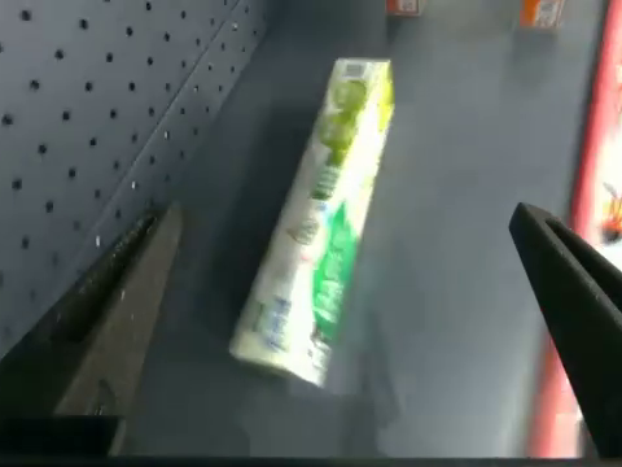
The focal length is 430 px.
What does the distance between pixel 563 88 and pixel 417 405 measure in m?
0.259

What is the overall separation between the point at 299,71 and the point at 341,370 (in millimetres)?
252

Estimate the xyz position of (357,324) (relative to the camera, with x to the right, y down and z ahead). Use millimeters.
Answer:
(30, 58, 265)

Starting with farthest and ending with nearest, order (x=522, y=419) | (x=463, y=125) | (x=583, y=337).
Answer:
(x=463, y=125), (x=522, y=419), (x=583, y=337)

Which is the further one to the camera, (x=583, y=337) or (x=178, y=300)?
(x=178, y=300)

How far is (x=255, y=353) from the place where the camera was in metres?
0.224

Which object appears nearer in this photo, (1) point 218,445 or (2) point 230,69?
(1) point 218,445

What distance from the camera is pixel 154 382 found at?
27.5 cm

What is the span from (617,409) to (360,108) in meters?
0.242

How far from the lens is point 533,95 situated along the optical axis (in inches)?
12.49

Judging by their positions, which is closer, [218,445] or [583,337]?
[583,337]

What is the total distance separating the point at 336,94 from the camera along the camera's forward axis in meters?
0.297

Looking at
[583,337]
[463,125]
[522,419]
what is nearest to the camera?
[583,337]

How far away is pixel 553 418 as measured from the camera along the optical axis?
0.225 meters

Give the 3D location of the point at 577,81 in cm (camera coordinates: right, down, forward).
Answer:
(20.5, -11.7, 32.1)

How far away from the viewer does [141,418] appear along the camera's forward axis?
26.6cm

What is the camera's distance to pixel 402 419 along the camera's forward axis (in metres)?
0.235

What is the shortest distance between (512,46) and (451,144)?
0.107 metres

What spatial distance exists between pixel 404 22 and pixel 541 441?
0.332 meters

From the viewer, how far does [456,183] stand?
0.967 ft

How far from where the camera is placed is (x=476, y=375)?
0.779 feet

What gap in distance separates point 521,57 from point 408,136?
114 mm

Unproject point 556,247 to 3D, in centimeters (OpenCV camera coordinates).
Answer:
(6.0, 0.3, 10.2)
